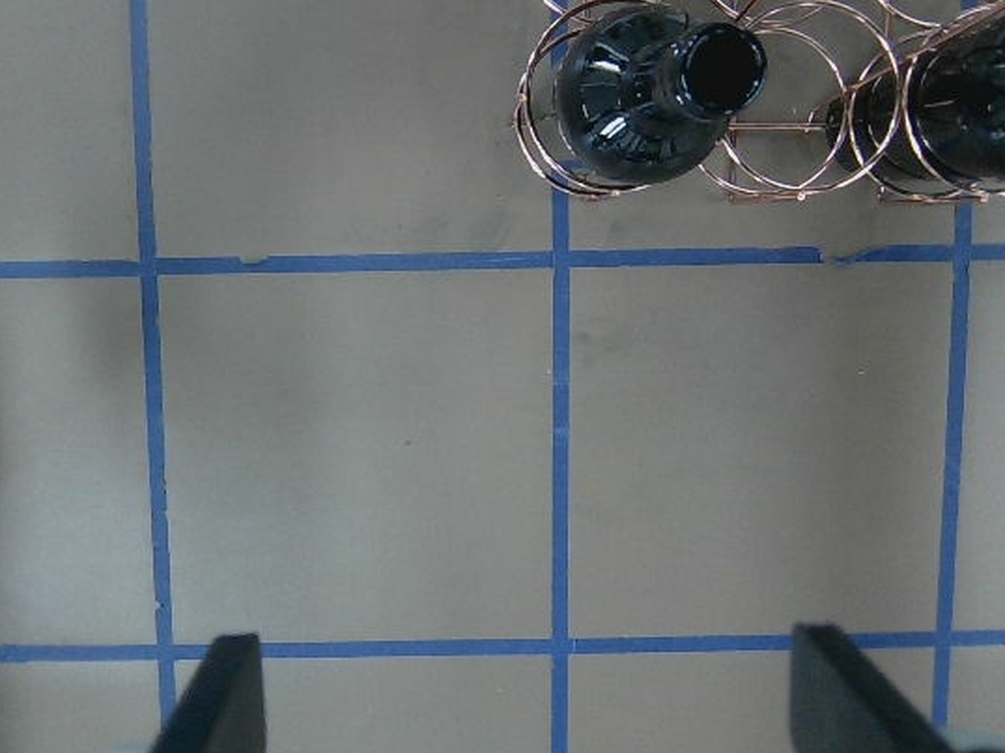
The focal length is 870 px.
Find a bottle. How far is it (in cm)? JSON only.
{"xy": [636, 49], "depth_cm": 33.1}
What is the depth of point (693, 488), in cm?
52.8
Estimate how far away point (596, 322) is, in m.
0.518
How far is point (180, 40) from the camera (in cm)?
50.1
